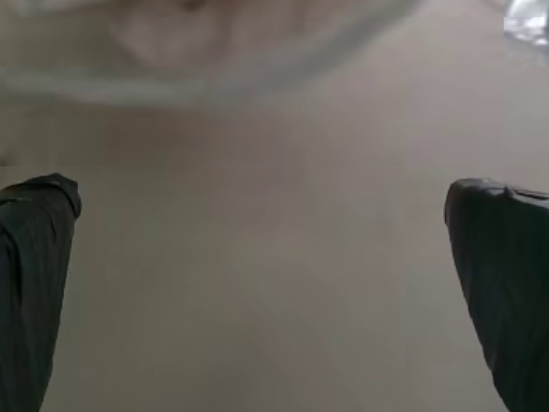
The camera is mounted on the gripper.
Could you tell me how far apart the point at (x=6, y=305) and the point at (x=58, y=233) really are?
The distance is about 2.3 cm.
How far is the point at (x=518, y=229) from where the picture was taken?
Maybe 8.5 cm.
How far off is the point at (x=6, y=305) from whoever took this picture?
Around 6.8 cm.
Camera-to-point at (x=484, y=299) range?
Approximately 9.3 cm.
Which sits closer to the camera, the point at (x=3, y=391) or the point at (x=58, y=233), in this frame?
The point at (x=3, y=391) is nearer the lens.
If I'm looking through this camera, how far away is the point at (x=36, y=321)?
Looks like 7.8 cm.
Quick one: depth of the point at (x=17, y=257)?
About 7.1 cm.
